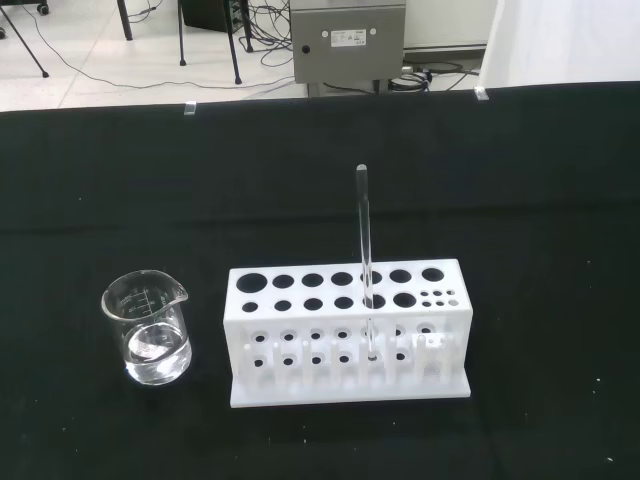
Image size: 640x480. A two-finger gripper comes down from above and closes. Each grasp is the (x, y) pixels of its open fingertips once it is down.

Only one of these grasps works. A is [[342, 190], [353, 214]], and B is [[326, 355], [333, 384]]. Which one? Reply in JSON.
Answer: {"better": "A", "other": "finger_hits_object"}

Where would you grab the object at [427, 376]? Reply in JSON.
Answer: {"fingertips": [[345, 191], [347, 211]]}

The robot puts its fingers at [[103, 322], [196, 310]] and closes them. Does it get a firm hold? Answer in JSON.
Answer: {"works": true}

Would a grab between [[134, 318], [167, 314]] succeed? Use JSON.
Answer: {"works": false, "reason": "misses"}

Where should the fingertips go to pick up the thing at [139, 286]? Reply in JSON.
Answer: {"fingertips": [[101, 330], [195, 299]]}

